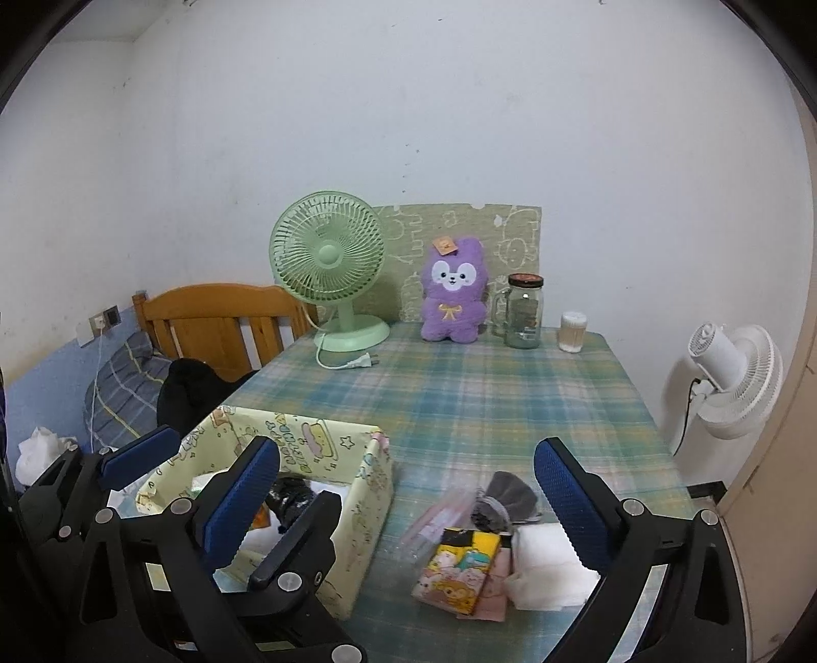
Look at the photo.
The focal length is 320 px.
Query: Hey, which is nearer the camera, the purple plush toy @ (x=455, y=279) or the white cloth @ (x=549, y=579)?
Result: the white cloth
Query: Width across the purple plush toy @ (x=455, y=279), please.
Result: 0.124 metres
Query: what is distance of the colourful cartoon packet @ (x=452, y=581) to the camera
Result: 0.195 metres
